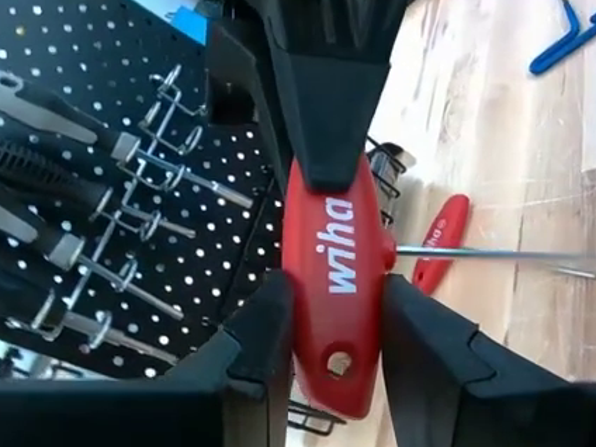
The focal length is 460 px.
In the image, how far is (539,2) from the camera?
1.250 feet

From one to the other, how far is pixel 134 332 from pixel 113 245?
0.068 metres

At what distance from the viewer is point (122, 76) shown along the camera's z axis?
389 millimetres

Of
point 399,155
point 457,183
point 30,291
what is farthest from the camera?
point 399,155

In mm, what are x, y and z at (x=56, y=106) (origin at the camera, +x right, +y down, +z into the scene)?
(-163, -79, 302)

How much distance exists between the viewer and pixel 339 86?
0.356 ft

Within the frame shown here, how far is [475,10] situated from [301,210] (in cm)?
46.1

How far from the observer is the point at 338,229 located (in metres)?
0.100

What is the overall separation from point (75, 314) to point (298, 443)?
210 mm

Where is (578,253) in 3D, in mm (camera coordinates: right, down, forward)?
(153, 16, 249)

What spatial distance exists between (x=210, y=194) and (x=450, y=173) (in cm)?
20.7

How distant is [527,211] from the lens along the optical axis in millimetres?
292

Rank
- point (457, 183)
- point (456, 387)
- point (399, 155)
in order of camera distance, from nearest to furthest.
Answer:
point (456, 387), point (457, 183), point (399, 155)

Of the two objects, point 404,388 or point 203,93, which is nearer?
point 404,388

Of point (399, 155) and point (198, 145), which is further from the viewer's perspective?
point (399, 155)

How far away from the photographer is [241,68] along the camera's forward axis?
14.8 centimetres

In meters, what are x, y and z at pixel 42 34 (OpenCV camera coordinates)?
(-0.209, -0.155, 0.364)

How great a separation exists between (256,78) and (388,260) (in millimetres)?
73

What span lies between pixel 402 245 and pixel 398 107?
196 millimetres

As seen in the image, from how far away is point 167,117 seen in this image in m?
0.395

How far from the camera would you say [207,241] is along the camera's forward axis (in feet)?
1.289

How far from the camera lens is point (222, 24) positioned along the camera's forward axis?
0.146 m

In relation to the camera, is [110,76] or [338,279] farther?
[110,76]
